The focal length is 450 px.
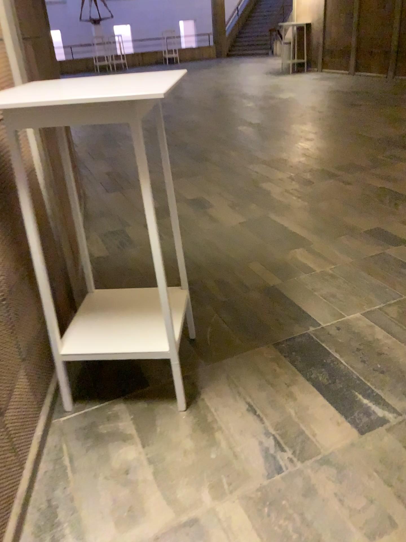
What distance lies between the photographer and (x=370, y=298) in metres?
2.34

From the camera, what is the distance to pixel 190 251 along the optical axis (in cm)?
295

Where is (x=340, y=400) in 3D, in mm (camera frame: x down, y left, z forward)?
(522, -536, 1736)

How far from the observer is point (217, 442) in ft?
5.26

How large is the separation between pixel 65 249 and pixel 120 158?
2997 mm

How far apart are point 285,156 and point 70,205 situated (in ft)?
10.7

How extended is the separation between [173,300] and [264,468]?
0.76 metres

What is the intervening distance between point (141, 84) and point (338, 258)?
179cm

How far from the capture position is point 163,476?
4.91 ft

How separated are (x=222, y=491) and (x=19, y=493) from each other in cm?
65

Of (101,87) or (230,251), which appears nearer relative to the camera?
(101,87)

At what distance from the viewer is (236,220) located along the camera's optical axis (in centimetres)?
336

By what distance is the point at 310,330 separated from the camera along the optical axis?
2145mm

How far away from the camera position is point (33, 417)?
1.67 metres

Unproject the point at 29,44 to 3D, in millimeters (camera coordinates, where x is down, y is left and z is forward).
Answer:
(-1169, 915, 2379)

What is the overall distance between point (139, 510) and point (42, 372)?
0.69 m

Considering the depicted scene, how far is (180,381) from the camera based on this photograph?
1737mm

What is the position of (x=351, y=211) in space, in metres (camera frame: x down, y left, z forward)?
(-0.40, -1.12, 3.36)

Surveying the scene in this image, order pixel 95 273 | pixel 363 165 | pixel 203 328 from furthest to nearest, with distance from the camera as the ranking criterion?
1. pixel 363 165
2. pixel 95 273
3. pixel 203 328

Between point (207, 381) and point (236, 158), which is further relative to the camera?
point (236, 158)

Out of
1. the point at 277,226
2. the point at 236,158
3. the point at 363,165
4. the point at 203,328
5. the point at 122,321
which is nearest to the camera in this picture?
the point at 122,321

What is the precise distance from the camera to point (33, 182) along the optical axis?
2051 millimetres

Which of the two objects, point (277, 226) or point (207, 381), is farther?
point (277, 226)
